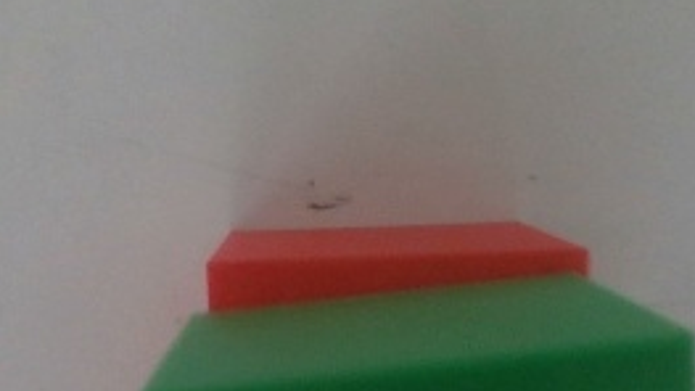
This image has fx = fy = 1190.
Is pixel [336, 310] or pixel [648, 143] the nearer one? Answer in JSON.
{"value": "pixel [336, 310]"}
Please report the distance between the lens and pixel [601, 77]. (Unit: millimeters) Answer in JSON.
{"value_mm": 196}
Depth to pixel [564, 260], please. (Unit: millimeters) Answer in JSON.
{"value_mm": 182}
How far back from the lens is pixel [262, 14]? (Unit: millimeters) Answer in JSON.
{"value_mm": 194}
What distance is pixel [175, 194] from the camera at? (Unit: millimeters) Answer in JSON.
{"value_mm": 195}
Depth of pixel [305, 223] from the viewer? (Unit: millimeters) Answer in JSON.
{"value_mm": 196}
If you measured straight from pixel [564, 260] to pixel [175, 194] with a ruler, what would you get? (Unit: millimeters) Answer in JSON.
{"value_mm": 63}
